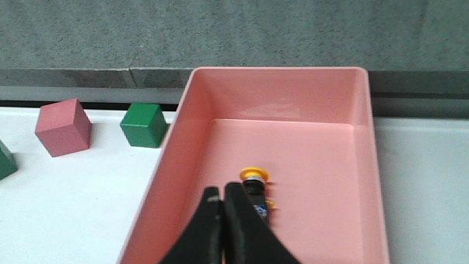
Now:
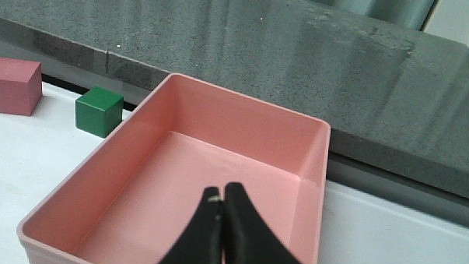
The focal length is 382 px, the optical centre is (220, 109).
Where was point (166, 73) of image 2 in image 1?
[189, 70]
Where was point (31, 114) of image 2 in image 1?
[88, 146]
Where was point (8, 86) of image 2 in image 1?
[58, 131]
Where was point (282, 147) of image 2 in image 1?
[324, 104]
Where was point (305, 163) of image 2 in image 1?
[353, 111]
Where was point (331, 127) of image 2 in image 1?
[368, 70]
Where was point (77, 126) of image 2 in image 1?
[131, 145]
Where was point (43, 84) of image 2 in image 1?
[89, 112]
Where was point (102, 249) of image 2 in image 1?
hidden
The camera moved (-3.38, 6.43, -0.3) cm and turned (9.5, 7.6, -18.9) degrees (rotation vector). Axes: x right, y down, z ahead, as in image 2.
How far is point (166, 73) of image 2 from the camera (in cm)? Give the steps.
In image 1: (189, 70)
Lens distortion: small
Corrected for the turn = (189, 70) rotated by (-9.5, -7.6, 18.9) degrees = (142, 116)
Disparity in y = 116 - 73 = 43 px
Pixels from centre = 116 - 109 = 7 px
Depth = (focal length * move down - pixels from centre * move ahead) / disparity = (382 * 6.43 - 7 * (-0.3)) / 43 = (2456.26 - (-2.1)) / 43 = 2458.36 / 43 = 57.2 cm
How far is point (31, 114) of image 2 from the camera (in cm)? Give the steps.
In image 1: (88, 146)
Lens distortion: small
Corrected for the turn = (88, 146) rotated by (-9.5, -7.6, 18.9) degrees = (9, 157)
Disparity in y = 157 - 114 = 43 px
Pixels from centre = 157 - 109 = 48 px
Depth = (focal length * move down - pixels from centre * move ahead) / disparity = (382 * 6.43 - 48 * (-0.3)) / 43 = (2456.26 - (-14.4)) / 43 = 2470.66 / 43 = 57.5 cm
